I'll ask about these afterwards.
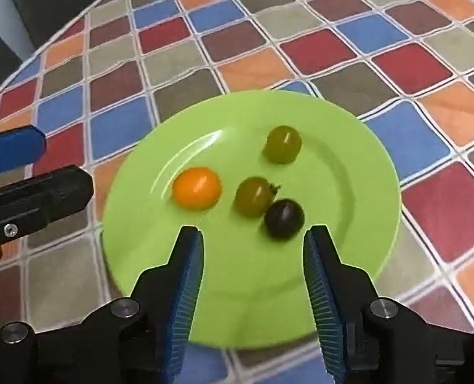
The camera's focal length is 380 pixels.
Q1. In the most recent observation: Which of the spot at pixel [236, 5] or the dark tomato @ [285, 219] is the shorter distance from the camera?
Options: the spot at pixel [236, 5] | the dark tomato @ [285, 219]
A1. the dark tomato @ [285, 219]

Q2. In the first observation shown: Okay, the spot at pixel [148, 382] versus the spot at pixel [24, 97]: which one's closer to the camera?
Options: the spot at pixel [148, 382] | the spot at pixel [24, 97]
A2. the spot at pixel [148, 382]

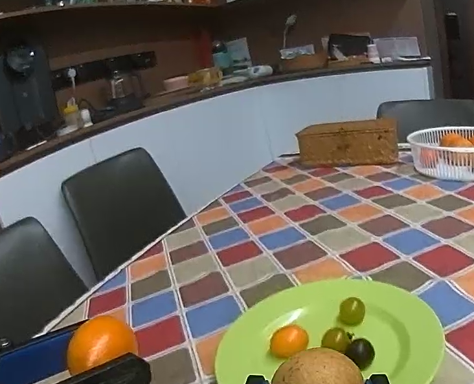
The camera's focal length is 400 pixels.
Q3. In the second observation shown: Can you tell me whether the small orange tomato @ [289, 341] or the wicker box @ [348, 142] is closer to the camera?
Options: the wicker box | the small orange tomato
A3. the small orange tomato

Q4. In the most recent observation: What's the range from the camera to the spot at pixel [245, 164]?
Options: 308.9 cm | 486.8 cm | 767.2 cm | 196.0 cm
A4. 196.0 cm

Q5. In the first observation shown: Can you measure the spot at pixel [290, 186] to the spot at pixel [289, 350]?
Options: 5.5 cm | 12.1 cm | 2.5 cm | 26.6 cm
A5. 12.1 cm

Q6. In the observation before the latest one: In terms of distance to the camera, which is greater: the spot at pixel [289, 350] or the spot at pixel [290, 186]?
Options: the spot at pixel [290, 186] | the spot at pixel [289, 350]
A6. the spot at pixel [290, 186]

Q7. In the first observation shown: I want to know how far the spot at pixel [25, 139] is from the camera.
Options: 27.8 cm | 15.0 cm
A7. 15.0 cm

